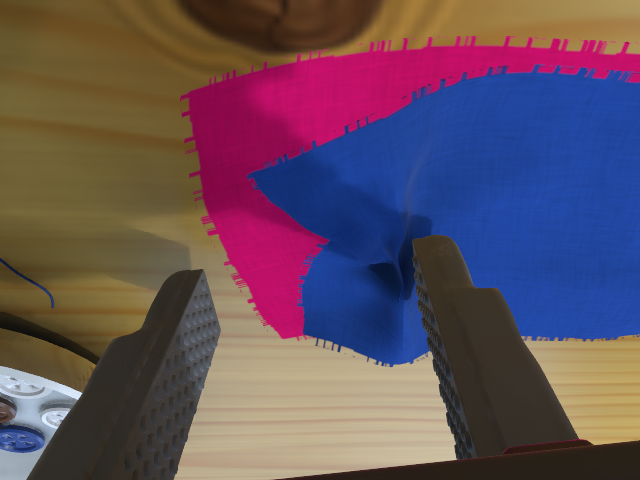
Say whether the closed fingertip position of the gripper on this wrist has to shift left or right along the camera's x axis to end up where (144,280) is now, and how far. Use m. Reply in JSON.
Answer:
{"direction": "left", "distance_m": 0.049}

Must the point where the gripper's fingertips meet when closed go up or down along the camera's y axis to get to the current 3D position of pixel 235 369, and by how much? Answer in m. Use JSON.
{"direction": "down", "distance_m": 0.033}

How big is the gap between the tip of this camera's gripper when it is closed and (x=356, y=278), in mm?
14

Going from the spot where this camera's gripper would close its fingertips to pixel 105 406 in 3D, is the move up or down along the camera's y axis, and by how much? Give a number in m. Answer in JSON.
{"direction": "down", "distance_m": 0.017}

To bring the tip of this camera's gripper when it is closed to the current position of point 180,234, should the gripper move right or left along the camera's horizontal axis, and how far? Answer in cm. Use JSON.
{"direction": "left", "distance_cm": 3.5}

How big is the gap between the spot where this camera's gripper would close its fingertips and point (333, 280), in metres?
0.013

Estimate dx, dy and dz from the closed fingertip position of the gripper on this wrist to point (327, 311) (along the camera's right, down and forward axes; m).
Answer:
(0.004, 0.009, 0.020)

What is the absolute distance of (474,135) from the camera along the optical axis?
0.424 ft

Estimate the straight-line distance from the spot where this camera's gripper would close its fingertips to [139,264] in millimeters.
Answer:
49

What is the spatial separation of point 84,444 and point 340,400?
0.139 meters

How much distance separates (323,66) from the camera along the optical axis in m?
0.118

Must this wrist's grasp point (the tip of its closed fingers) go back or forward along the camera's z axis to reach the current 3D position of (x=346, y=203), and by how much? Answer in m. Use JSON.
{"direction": "back", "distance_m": 0.027}

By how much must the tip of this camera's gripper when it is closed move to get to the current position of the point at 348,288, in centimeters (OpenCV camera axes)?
(1.0, 0.2, 1.2)

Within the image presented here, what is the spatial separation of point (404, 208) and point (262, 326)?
7.7 centimetres

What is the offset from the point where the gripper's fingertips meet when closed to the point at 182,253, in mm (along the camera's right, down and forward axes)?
(-36, -9, 6)

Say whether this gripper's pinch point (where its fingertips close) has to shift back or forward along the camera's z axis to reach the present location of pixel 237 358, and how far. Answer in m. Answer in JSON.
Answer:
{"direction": "forward", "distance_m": 0.045}

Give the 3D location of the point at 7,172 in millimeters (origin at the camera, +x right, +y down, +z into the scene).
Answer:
(-73, -16, 135)

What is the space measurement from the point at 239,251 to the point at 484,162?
0.222 feet

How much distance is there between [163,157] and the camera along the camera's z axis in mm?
134

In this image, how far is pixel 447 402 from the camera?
0.105 metres
